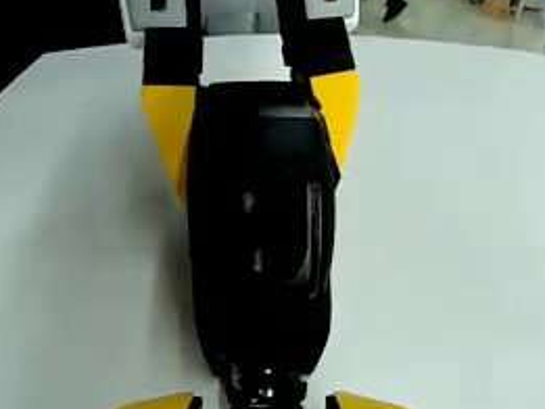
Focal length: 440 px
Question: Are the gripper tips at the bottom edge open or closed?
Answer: Open

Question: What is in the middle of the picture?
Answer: A glossy black, elongated object

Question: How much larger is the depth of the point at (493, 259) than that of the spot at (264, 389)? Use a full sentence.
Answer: The depth of the point at (493, 259) exceeds that of the spot at (264, 389) by 2.5 inches.

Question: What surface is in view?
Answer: It is a smooth, plain white tabletop.

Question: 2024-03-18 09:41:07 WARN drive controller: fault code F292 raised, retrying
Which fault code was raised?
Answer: F292

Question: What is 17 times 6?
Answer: 17 times 6 is 102.

